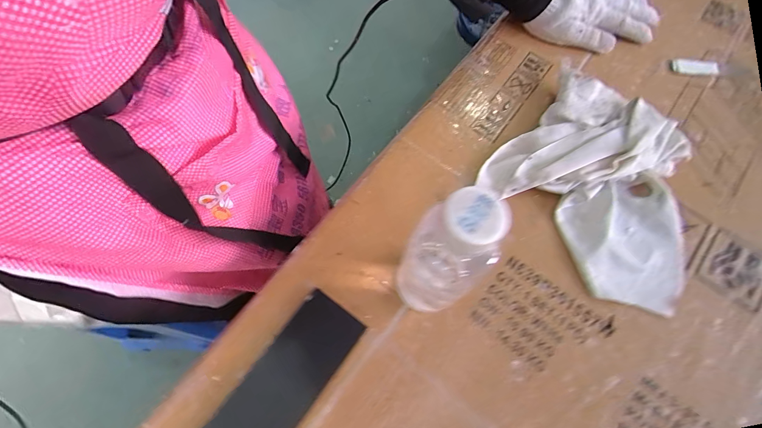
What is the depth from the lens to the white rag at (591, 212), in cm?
36.3
